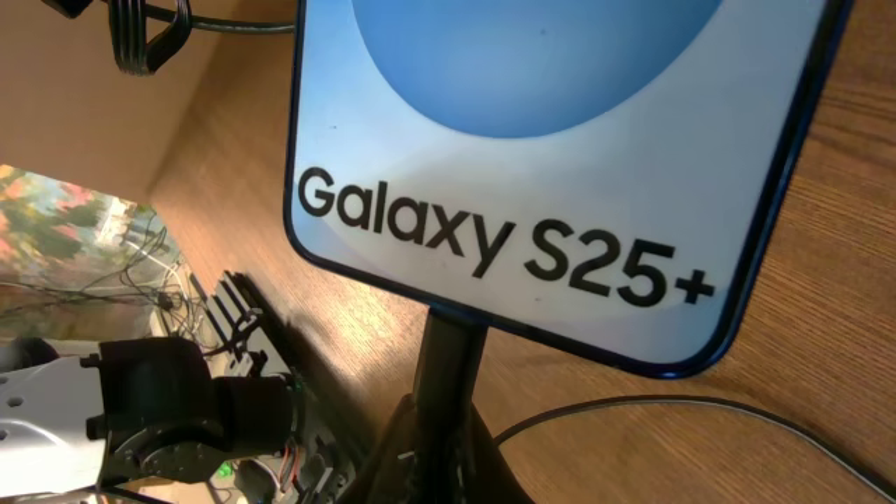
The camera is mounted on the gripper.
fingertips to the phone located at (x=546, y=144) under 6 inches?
Yes.
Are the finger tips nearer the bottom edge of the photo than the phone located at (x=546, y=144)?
Yes.
